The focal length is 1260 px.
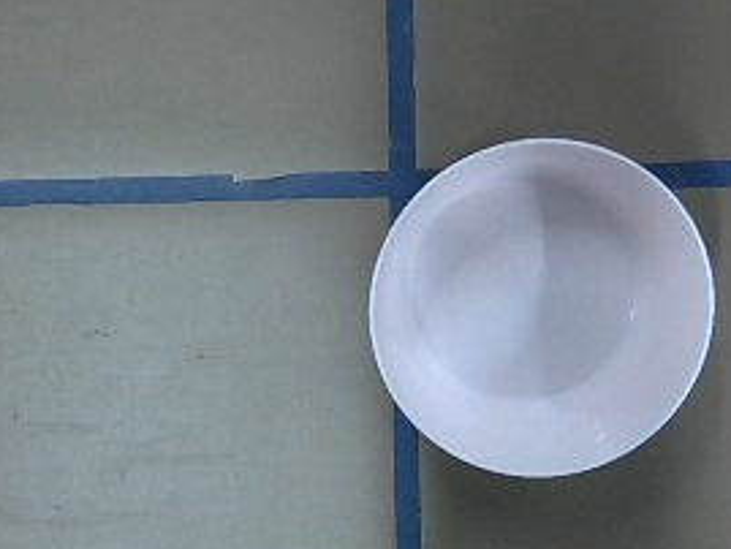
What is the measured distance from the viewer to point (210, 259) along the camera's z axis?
476 mm

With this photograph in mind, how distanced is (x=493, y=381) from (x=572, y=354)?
0.03 metres

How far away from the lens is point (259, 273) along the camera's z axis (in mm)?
477

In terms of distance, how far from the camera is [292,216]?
1.555 feet

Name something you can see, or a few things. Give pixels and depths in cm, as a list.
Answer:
- pale pink bowl [539,305]: 47.9 cm

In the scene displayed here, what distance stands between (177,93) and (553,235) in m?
0.15

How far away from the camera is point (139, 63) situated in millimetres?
464

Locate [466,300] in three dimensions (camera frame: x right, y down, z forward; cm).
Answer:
(3.8, 1.0, 47.9)

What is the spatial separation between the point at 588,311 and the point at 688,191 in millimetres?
58

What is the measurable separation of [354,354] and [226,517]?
3.24 inches

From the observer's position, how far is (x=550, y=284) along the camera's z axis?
1.567 ft

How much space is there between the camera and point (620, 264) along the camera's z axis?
1.553 ft

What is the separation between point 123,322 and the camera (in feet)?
1.57

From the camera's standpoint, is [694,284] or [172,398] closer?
[694,284]

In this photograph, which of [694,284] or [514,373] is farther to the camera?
[514,373]

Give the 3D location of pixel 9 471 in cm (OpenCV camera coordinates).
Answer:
(-13.9, 7.7, 48.9)

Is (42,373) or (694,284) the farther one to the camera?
(42,373)

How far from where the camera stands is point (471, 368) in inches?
19.01
